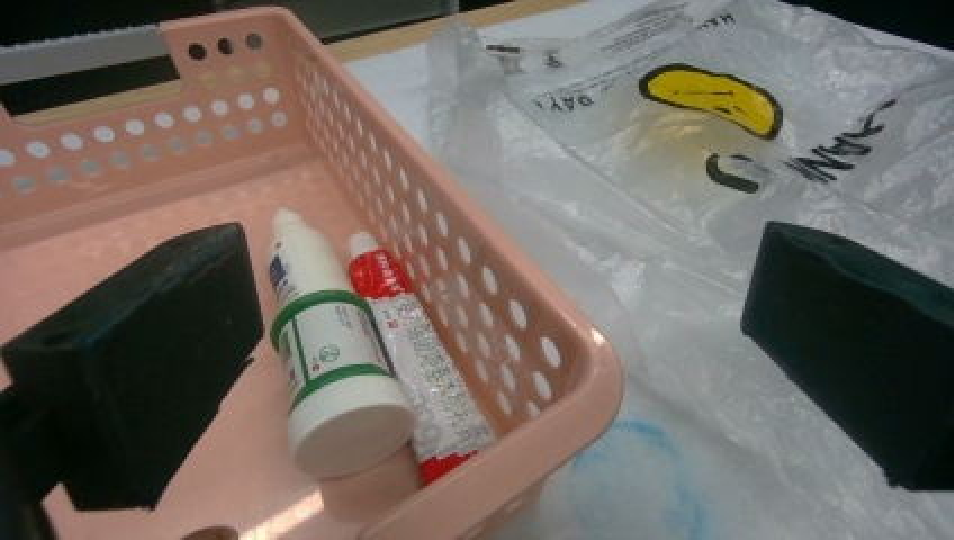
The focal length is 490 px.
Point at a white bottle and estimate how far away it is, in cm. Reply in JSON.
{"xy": [352, 417], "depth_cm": 15.1}
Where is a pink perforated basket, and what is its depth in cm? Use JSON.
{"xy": [268, 138], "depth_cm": 30.5}
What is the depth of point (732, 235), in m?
0.259
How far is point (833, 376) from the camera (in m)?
0.068
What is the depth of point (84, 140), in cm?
25.9
